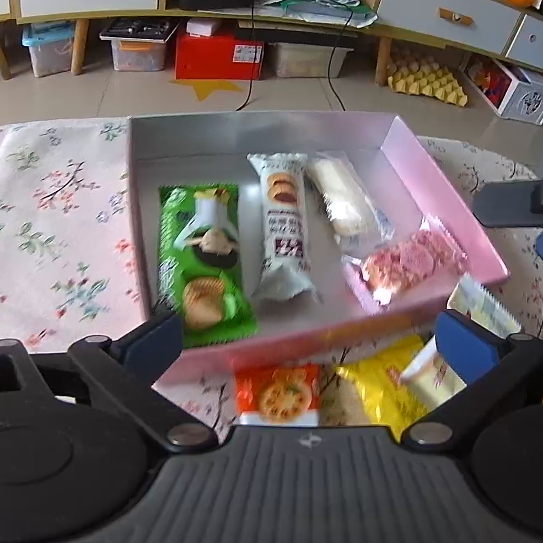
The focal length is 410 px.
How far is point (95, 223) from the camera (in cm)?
27.1
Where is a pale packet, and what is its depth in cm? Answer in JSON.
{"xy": [482, 307], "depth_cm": 25.1}
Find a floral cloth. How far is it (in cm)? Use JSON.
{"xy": [9, 230], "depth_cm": 24.5}
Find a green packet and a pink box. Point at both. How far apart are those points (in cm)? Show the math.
Green packet: at (202, 251), depth ≈ 22.4 cm
Pink box: at (443, 198), depth ≈ 33.8 cm
Offset in the image plane ≈ 17.8 cm
Depth offset = 33.8 - 22.4 = 11.4 cm
Distance = sqrt(offset in the image plane^2 + depth offset^2) = sqrt(17.8^2 + 11.4^2) = 21.1 cm
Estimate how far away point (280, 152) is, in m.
0.367
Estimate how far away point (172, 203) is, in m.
0.245
